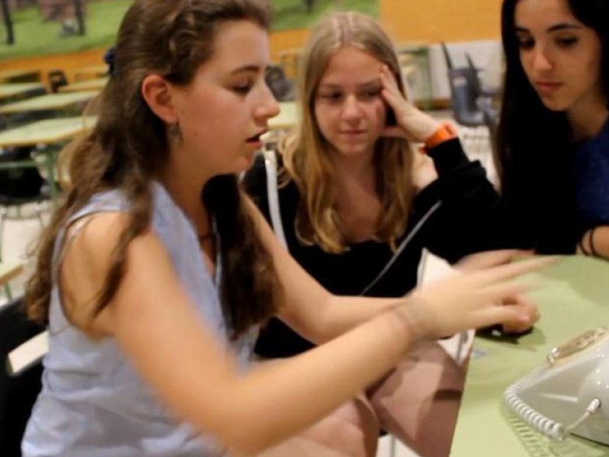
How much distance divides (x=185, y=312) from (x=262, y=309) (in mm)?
378

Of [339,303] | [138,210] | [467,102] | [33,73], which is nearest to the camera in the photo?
[138,210]

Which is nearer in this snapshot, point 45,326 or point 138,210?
point 138,210

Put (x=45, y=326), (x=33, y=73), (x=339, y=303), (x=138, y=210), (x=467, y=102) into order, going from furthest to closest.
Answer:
(x=33, y=73)
(x=467, y=102)
(x=339, y=303)
(x=45, y=326)
(x=138, y=210)

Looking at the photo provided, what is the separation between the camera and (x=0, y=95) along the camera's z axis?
728cm

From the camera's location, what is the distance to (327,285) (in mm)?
1658

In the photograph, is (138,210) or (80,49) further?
(80,49)

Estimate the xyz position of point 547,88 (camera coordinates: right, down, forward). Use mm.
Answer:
(467, -269, 1513)

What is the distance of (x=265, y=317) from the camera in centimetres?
133

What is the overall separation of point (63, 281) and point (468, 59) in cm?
597

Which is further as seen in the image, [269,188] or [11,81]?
[11,81]

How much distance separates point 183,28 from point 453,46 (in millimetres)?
7629

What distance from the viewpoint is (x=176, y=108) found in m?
1.10

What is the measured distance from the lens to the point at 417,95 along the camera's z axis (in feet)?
25.7

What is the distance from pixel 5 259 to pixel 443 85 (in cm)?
519

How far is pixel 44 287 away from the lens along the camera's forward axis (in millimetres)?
1146

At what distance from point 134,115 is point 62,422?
45cm

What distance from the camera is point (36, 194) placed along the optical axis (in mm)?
4778

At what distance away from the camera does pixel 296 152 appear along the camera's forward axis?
1.70 m

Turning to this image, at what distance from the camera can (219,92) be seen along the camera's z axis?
1.08 metres

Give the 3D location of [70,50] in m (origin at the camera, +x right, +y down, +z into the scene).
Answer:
(-2.84, -2.16, 9.56)

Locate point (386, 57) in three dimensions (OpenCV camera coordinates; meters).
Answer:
(0.17, -0.36, 1.65)

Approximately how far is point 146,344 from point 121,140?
32cm
